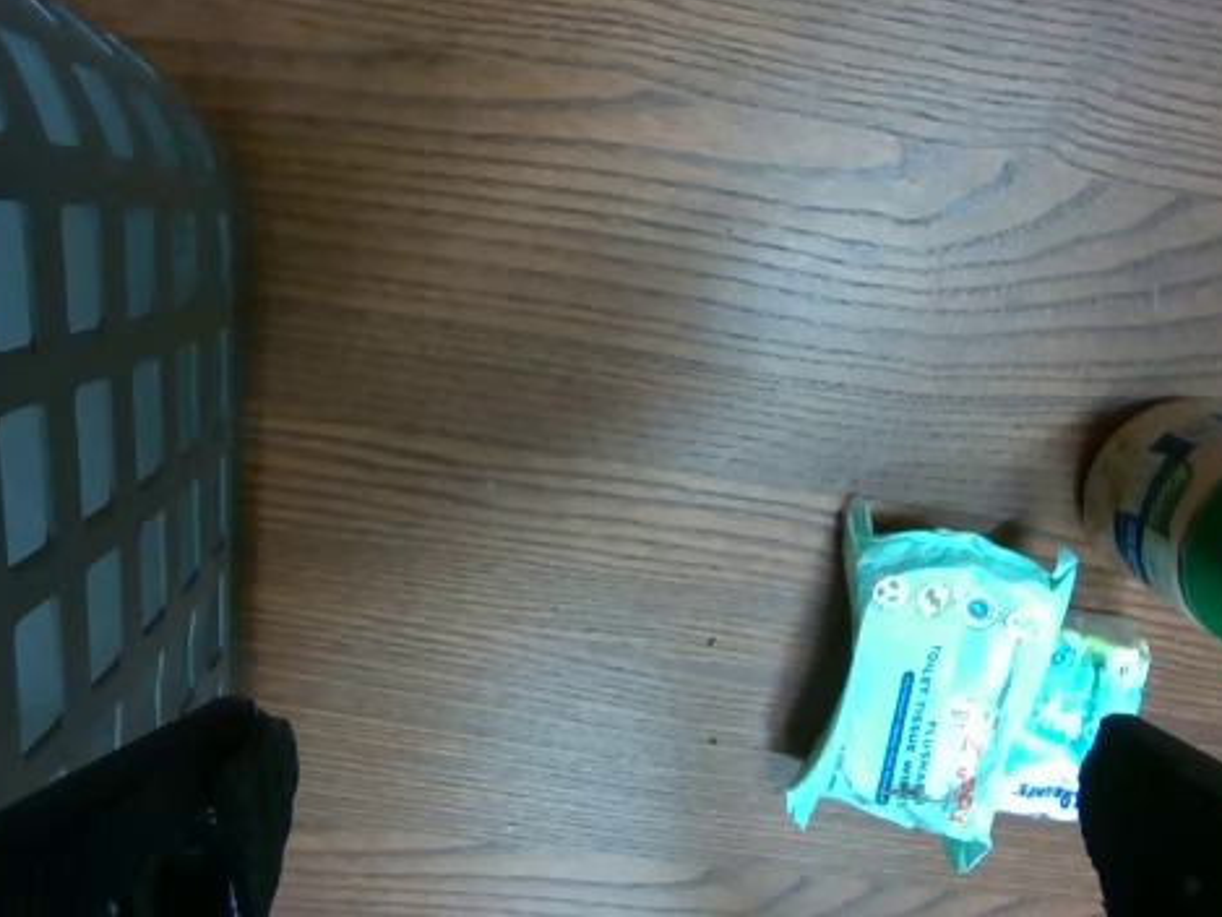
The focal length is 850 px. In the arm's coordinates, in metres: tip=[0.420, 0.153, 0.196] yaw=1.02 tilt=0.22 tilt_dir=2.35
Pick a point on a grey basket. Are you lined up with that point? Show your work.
Grey basket: at (40, 204)
Spot straight below the gripper: (642, 410)
Error right in the picture: about -0.102 m
Error up in the picture: about 0.061 m
Picture right, in the arm's axes = (cos(yaw), sin(yaw)) = (cos(1.02), sin(1.02)) = (0.523, 0.852)
Picture up, in the arm's axes = (-sin(yaw), cos(yaw)) = (-0.852, 0.523)
Move = error right * picture right + error up * picture up = -0.102 * (0.523, 0.852) + 0.061 * (-0.852, 0.523) = (-0.105, -0.055) m
Goal = tip + move = (0.420, 0.153) + (-0.105, -0.055) = (0.315, 0.098) m
Length of the move = sqrt((-0.105)^2 + (-0.055)^2) = 0.119 m
Lined up (within 0.02 m)? 0.119 >= 0.02, so no
